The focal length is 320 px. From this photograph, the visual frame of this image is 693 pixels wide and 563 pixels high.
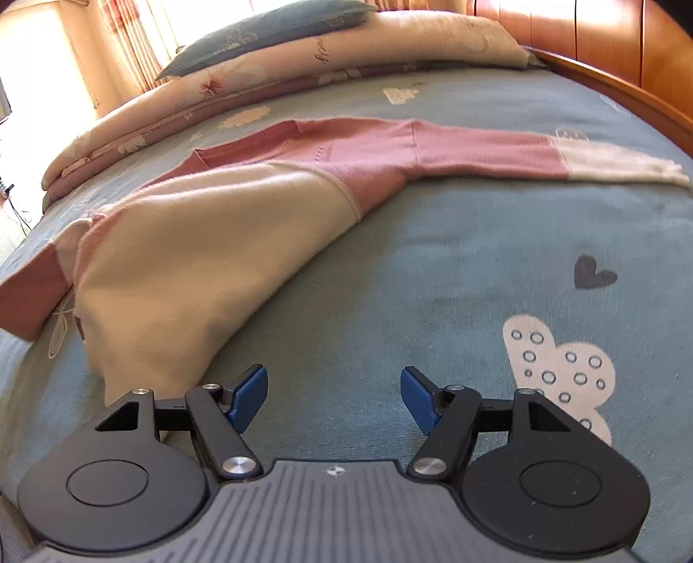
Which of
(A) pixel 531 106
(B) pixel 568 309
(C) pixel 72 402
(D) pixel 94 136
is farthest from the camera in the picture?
(D) pixel 94 136

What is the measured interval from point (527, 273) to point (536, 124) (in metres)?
0.331

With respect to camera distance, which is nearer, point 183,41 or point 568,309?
point 568,309

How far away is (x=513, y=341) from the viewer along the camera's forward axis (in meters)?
0.171

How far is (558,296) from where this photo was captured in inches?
7.08

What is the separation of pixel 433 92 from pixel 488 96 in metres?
0.111

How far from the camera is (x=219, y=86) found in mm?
731

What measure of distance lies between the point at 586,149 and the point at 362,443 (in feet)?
1.410

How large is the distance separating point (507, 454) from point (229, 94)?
39.77 inches

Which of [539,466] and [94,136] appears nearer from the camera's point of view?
[539,466]

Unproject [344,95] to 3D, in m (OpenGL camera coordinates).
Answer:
(0.016, 0.459, -0.622)

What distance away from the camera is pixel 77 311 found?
189mm

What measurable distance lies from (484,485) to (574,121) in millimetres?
564

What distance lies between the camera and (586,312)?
166 millimetres

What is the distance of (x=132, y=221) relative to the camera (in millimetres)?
188

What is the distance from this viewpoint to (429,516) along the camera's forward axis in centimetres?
4.4

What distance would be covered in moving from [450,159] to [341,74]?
2.172ft

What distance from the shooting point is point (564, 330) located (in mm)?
164

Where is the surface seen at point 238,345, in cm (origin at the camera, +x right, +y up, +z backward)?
(-6.9, -3.2, -21.6)

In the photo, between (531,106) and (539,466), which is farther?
(531,106)

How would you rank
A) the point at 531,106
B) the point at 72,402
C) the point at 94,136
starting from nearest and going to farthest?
the point at 72,402
the point at 531,106
the point at 94,136

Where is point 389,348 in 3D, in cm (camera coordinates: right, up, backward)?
(3.1, -3.0, -19.0)

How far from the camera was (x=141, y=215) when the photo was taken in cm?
18.9
